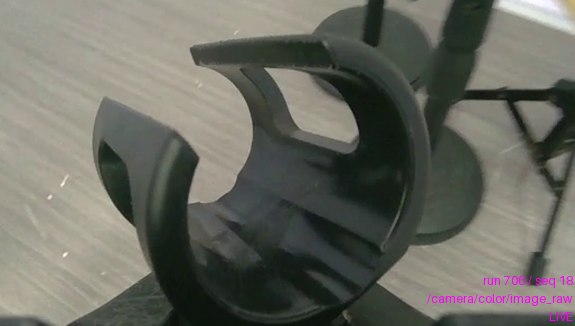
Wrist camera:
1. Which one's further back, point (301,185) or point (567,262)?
point (567,262)
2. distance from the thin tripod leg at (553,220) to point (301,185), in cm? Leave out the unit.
28.6
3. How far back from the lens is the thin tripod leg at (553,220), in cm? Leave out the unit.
32.7
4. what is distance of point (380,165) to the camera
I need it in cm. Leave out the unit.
8.6
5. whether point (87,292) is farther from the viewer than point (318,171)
yes
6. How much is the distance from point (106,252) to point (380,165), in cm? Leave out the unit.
32.5
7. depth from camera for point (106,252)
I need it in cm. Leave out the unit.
36.3
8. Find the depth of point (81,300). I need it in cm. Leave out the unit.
34.4
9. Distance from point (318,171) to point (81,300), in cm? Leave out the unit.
30.6
